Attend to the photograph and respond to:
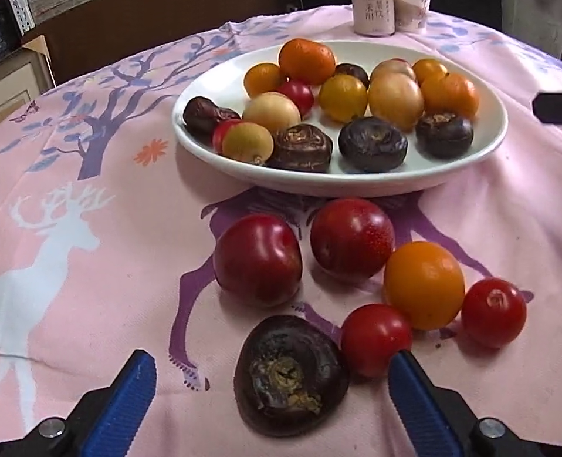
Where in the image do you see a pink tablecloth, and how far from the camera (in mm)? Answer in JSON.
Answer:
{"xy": [51, 205], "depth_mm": 249}

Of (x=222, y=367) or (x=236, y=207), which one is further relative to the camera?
(x=236, y=207)

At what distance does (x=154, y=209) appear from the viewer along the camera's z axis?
22.9 centimetres

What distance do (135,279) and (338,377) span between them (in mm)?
124

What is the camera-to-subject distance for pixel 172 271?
0.189m

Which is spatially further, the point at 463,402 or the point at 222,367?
the point at 222,367

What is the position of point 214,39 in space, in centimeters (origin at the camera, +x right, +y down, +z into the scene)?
(-10.6, -31.5, 53.2)

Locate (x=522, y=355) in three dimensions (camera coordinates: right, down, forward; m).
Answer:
(0.108, 0.053, 0.126)

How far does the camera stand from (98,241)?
21.4 cm

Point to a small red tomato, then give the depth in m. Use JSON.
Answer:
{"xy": [375, 339], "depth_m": 0.120}

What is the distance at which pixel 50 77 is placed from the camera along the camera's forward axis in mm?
927

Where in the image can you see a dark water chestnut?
(290, 374)

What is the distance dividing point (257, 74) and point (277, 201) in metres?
0.130

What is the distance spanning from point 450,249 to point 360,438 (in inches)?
4.36

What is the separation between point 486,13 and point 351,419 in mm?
1728

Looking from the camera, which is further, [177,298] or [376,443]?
[177,298]

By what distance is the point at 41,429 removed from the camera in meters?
0.062

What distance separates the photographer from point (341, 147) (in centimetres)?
21.5

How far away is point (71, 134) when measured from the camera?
14.27 inches

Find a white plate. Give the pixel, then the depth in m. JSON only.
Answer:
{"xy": [486, 152], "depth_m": 0.179}

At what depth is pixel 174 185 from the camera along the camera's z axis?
0.246 meters
